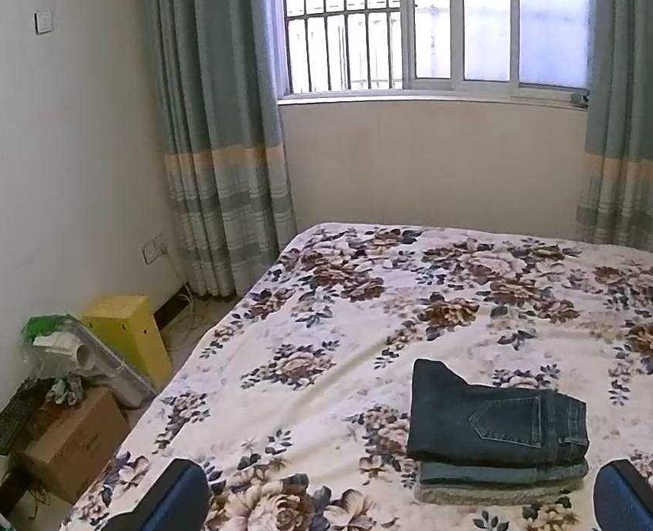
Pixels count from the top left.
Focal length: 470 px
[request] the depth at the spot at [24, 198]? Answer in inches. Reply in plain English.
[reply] The spot at [24, 198] sits 56.3 in from the camera.
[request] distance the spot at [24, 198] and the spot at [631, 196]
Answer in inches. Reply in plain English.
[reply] The distance from the spot at [24, 198] to the spot at [631, 196] is 88.8 in.
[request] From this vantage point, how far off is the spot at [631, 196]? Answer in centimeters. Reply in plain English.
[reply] Measured from the camera, the spot at [631, 196] is 149.4 cm away.
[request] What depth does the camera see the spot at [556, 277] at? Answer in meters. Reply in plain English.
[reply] From the viewpoint of this photo, the spot at [556, 277] is 1.321 m away.
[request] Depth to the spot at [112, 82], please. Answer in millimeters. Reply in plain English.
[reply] The distance between the lens and the spot at [112, 82] is 1768 mm.
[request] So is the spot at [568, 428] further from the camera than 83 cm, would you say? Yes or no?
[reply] no
